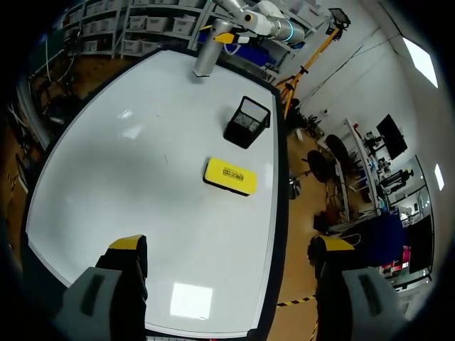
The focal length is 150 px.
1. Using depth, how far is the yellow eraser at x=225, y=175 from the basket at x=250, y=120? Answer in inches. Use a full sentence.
The real-world distance between the yellow eraser at x=225, y=175 and the basket at x=250, y=120 is approximately 5.1in.
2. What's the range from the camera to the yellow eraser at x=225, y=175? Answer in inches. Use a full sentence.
The yellow eraser at x=225, y=175 has a depth from the camera of 11.7in.
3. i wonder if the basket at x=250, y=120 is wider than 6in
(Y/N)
N
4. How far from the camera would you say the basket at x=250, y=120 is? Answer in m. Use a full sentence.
Relative to the camera, the basket at x=250, y=120 sits at a depth of 0.303m.
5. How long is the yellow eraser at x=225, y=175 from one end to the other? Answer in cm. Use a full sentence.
The overall length of the yellow eraser at x=225, y=175 works out to 11.0cm.
